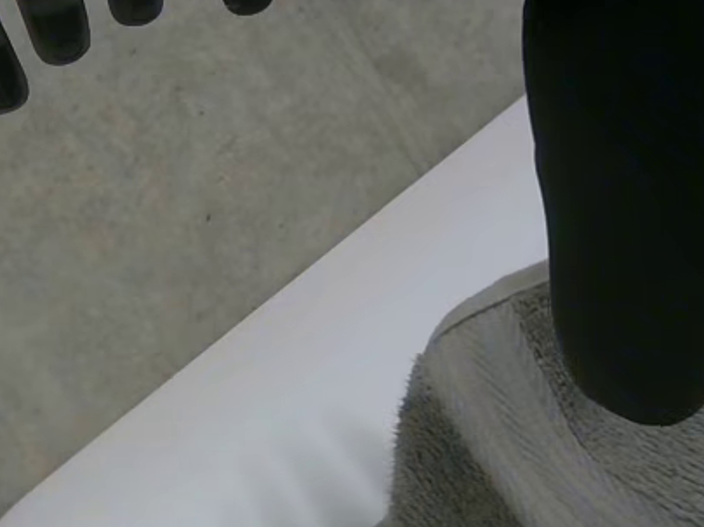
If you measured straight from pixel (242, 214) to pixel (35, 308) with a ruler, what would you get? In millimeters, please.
I get 211 millimeters.
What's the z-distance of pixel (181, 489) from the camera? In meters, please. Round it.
Depth: 0.46 meters.
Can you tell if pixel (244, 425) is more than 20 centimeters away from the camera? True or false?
true
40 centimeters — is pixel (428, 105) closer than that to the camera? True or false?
false
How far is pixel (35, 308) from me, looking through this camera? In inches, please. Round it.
It's about 23 inches away.
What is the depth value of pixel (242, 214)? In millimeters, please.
The camera is 650 millimeters from pixel (242, 214).
